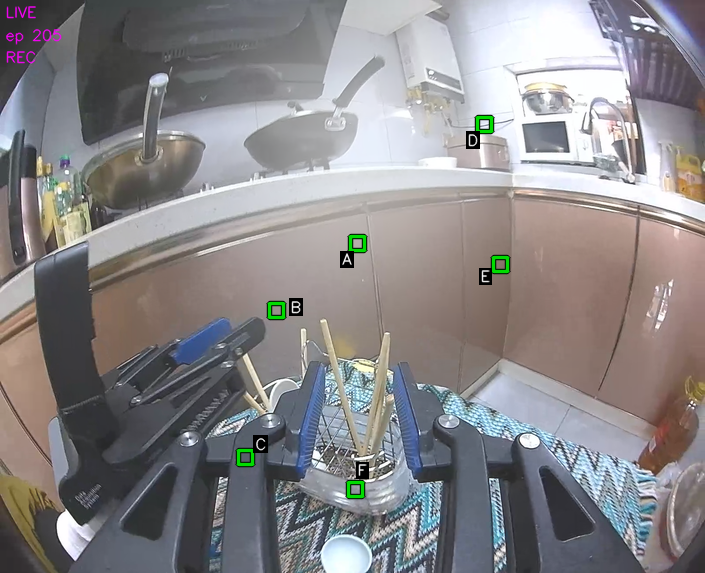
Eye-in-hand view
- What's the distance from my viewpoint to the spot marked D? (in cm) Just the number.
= 116.3
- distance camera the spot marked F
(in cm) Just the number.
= 19.9
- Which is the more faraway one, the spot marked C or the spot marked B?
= spot marked B
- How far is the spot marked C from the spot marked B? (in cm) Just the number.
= 37.5
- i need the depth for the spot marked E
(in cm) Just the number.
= 80.2
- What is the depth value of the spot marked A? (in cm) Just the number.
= 47.7
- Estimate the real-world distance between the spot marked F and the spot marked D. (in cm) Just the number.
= 165.0
